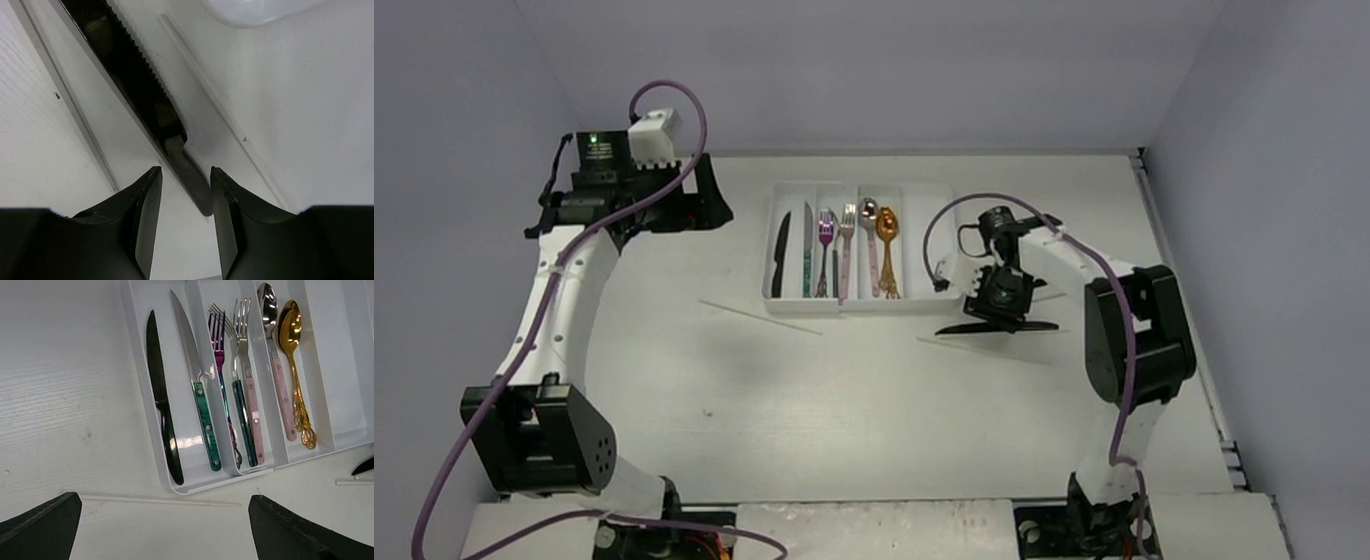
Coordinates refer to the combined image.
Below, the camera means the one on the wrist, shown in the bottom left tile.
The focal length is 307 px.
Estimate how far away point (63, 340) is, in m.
0.347
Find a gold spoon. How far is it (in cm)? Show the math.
Position in the image: (297, 375)
Endpoints: (286, 304), (305, 444)
Size in the image = √((305 − 286)² + (444 − 304)²) = 141 px
Actual size ≈ 19.1 cm
Depth = focal length × actual size ÷ size in the image = 307 × 19.1 ÷ 141 = 41.6 cm
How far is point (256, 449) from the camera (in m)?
0.407
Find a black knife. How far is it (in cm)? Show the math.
Position in the image: (162, 406)
Endpoints: (147, 321), (176, 483)
Size in the image = √((176 − 147)² + (483 − 321)²) = 165 px
Actual size ≈ 20.1 cm
Depth = focal length × actual size ÷ size in the image = 307 × 20.1 ÷ 165 = 37.4 cm
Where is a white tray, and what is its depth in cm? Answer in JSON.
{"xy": [339, 359], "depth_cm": 46.1}
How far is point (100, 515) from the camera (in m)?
0.360
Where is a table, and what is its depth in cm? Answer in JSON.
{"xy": [23, 390], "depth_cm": 33.5}
